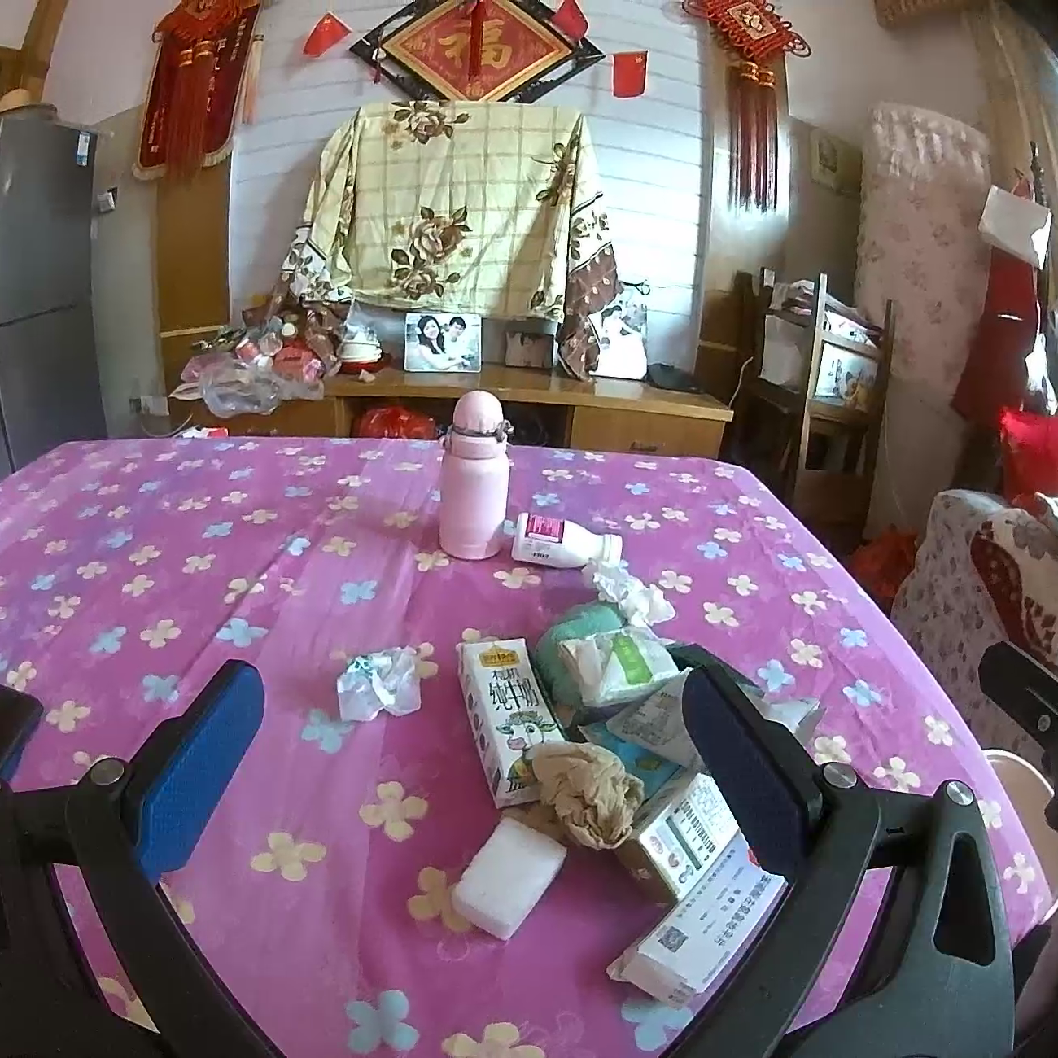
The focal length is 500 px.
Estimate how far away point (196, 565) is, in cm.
48.0
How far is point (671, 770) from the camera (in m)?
0.259
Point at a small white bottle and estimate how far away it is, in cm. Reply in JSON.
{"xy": [545, 541], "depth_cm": 48.6}
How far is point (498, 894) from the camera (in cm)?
19.5
